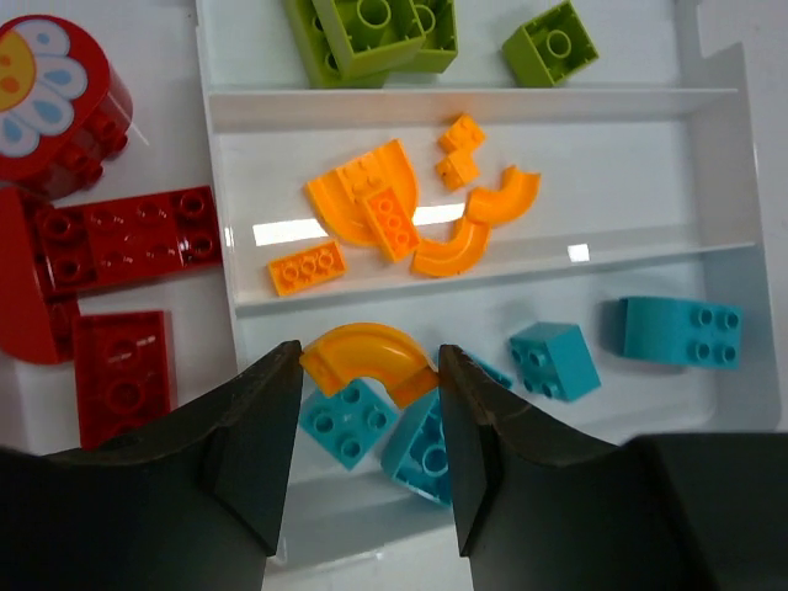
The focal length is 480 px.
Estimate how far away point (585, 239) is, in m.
0.256
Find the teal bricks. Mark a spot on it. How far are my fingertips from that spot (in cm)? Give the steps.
Where the fingertips would meet: pixel (377, 355), depth ≈ 14.9 cm
Teal bricks: pixel (347, 422), depth ≈ 20.1 cm
Forward = object depth - fingertip depth = 20.1 - 14.9 = 5.2 cm
Right of the fingertips ≈ -1.5 cm
Down from the fingertips ≈ 3.4 cm
Total distance = √(forward² + right² + down²) = √(5.2² + (-1.5)² + 3.4²) = 6.4 cm
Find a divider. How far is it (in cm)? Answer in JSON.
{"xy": [616, 261], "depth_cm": 25.5}
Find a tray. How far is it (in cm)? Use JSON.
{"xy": [493, 110], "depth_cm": 22.8}
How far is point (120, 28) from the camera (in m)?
0.199
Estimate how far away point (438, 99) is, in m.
0.208
